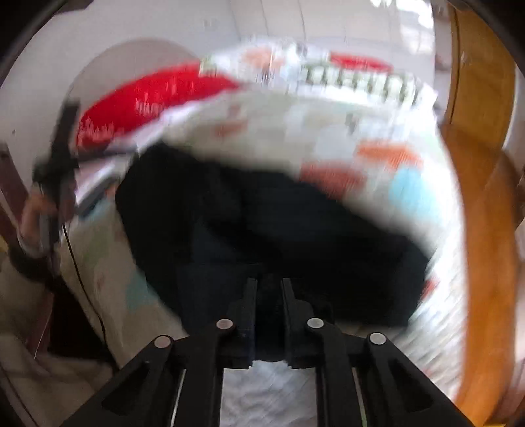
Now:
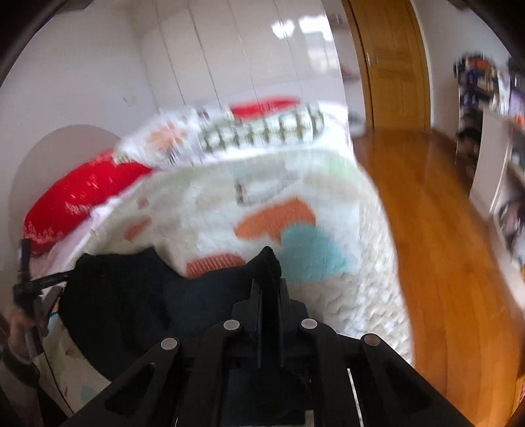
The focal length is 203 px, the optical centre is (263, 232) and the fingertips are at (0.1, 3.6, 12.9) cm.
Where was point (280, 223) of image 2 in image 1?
[396, 157]
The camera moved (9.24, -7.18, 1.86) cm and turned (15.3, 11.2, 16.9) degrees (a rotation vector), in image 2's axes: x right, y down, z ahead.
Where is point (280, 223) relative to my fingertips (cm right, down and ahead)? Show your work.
Match in image 1: (396, 157)
Lens distortion: too large to triangulate
Estimated depth: about 28.2 cm
Right of the camera = (x - centre x) * depth / focal length = (280 - 263) * 28.2 / 203 = 2.4 cm
Down from the camera = (y - centre y) * depth / focal length = (223 - 232) * 28.2 / 203 = -1.3 cm
From the fingertips = (right, down, depth) - fingertips = (2.4, -1.3, 28.2) - (0.1, 3.6, 12.9) = (2.3, -4.9, 15.3) cm
Between the fingers? no
